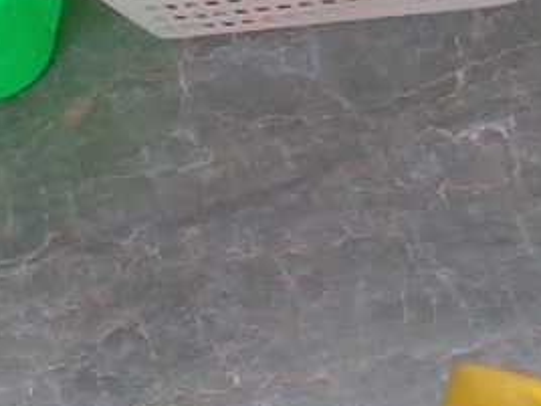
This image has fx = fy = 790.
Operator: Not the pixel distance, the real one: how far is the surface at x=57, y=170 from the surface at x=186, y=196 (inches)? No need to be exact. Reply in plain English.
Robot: About 3 inches apart.
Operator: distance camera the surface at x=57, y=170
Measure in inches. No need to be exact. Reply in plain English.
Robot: 16 inches.
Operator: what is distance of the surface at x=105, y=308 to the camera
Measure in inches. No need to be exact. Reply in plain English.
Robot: I'd say 14 inches.
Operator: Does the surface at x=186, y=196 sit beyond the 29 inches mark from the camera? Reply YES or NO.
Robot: NO.
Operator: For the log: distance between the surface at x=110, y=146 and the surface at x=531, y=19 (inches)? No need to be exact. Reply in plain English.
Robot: Somewhere around 8 inches.
